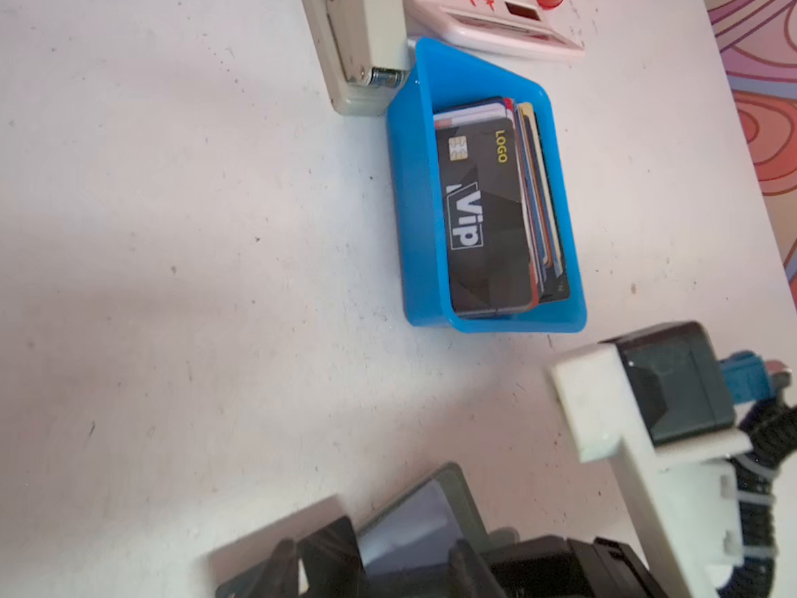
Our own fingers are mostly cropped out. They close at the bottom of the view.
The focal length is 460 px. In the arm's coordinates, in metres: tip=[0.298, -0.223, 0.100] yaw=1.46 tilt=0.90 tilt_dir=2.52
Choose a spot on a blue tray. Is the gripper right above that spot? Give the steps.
Blue tray: at (417, 226)
Where the gripper would land: (238, 524)
Gap right in the picture ≈ 0.065 m
Gap up in the picture ≈ 0.116 m
Picture right, in the arm's axes = (cos(yaw), sin(yaw)) = (cos(1.46), sin(1.46)) = (0.111, 0.994)
Picture up, in the arm's axes = (-sin(yaw), cos(yaw)) = (-0.994, 0.111)
Move = gap right · picture right + gap up · picture up = 0.065 · (0.111, 0.994) + 0.116 · (-0.994, 0.111) = (-0.108, 0.077) m
Goal = tip + move = (0.298, -0.223) + (-0.108, 0.077) = (0.190, -0.146) m
Length of the move = √((-0.108)² + 0.077²) = 0.133 m
Lined up (within 0.02 m)? 0.133 ≥ 0.02, so no
